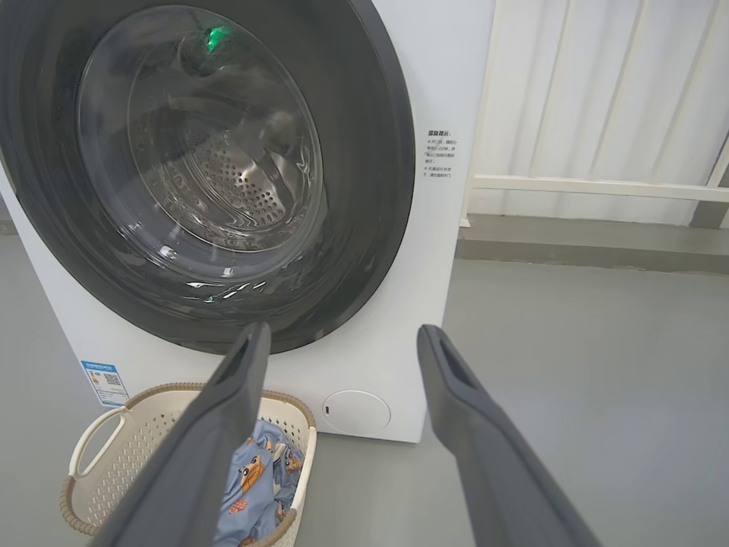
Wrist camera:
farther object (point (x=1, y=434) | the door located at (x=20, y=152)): point (x=1, y=434)
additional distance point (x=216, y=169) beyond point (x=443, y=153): 0.079 m
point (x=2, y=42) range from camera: 0.319 m
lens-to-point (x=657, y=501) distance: 0.558 m
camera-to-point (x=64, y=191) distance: 0.414 m
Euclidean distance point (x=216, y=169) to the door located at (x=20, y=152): 0.214 m
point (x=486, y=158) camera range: 1.250 m
